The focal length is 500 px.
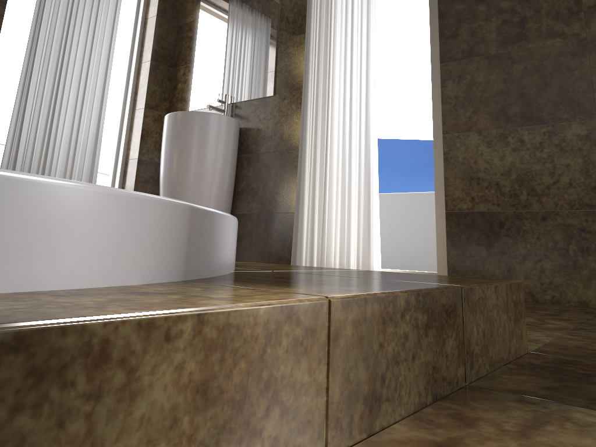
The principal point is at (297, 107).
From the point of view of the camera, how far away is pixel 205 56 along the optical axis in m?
3.58

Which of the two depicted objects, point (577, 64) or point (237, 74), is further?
point (237, 74)

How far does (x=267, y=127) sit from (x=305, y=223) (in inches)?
26.2

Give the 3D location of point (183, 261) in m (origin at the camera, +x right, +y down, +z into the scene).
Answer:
(-0.13, 0.17, 0.56)

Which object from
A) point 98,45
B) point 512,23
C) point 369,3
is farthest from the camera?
point 98,45

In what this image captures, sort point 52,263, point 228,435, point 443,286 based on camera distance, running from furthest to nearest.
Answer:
1. point 443,286
2. point 52,263
3. point 228,435

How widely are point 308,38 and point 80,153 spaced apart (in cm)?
156

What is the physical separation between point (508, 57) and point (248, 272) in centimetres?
186

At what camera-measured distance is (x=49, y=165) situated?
9.47 feet

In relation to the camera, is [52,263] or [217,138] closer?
[52,263]

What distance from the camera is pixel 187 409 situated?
0.31 metres

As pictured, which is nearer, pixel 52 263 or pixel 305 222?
pixel 52 263

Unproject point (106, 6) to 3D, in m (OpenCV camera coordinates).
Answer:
(-1.27, -0.67, 3.34)

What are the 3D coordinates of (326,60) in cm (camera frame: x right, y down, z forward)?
(16, -27, 286)

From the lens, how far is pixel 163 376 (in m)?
0.30

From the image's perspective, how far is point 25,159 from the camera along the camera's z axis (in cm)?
279

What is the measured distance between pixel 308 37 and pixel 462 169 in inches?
47.1

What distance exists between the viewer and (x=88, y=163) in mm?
3088

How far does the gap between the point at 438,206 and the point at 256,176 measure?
3.62ft

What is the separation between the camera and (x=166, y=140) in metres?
2.92

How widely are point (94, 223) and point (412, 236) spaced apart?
492 cm

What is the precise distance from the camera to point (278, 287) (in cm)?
52

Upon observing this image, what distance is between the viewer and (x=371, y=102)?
8.61 feet
